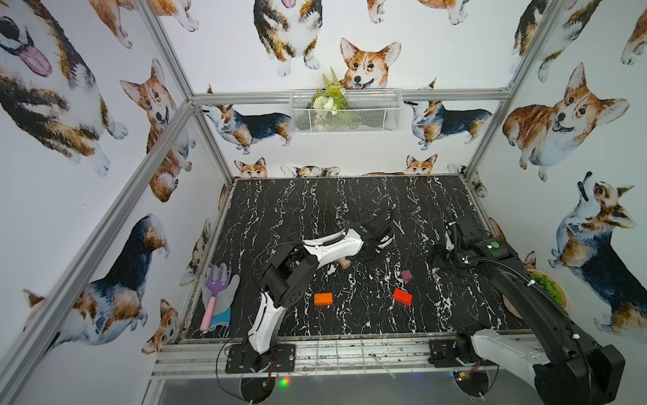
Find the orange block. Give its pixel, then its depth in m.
(321, 299), 0.851 m
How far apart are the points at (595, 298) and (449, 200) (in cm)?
57.2
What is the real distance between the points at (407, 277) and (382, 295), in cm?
10.9
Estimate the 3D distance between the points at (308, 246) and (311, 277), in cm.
6.5
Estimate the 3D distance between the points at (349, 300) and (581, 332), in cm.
59.2
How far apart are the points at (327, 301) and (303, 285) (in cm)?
37.8
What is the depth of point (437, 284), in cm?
89.9
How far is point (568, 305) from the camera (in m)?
0.74
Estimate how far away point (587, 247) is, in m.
0.69
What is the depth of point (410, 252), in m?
0.98
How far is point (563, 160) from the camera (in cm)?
76.3
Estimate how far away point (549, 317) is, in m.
0.44
